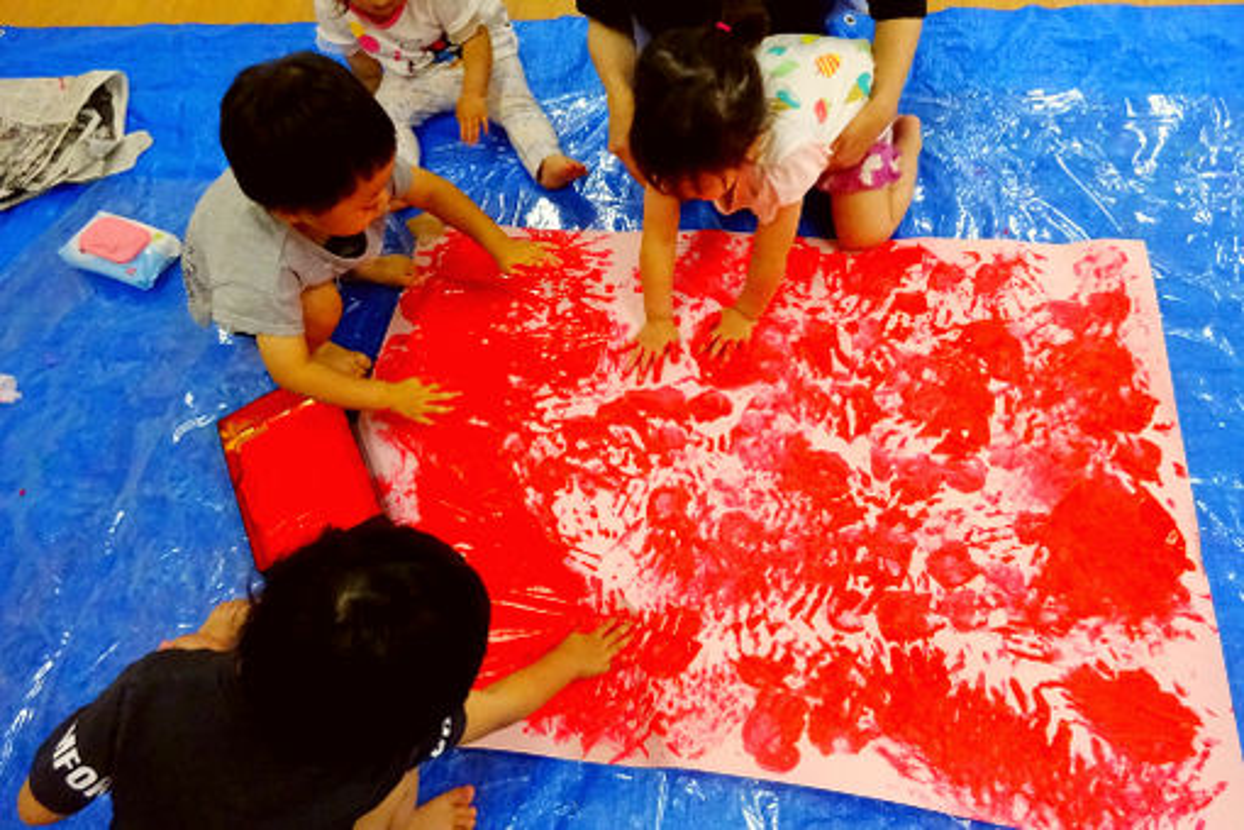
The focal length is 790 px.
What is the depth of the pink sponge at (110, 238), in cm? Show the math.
Opposite edges: (82, 228), (145, 248)
Physical size ≈ 12.2 cm
Size in the image = sqrt((145 - 82)^2 + (248 - 228)^2) = 66 px
Distance = focal length * physical size / size in the image = 790 * 12.2 / 66 = 146.0 cm
